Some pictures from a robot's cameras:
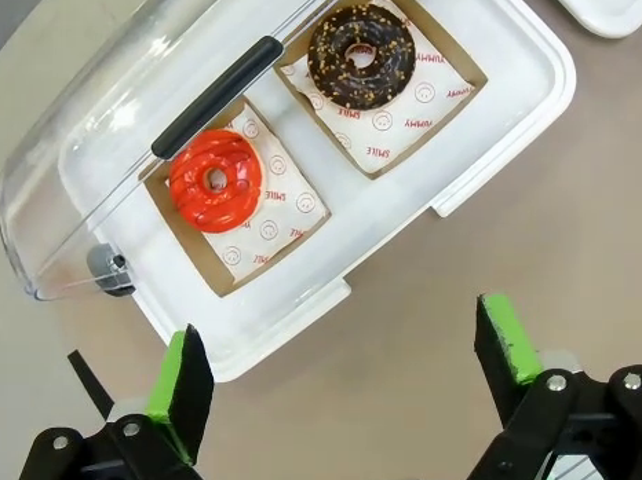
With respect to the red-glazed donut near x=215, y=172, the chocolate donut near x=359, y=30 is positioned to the right in the frame.
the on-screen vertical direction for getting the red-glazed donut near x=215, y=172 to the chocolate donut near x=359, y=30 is up
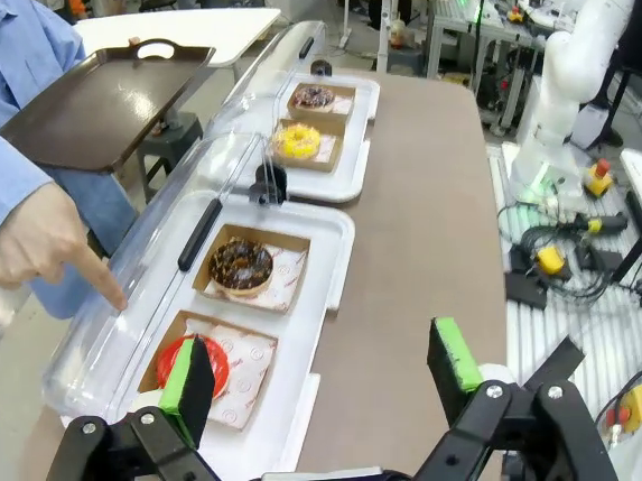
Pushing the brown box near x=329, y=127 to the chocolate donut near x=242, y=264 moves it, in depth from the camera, closer
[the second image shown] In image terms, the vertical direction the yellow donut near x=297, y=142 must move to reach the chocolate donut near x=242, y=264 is down.
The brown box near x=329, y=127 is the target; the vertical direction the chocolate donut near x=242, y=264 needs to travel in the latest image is up.
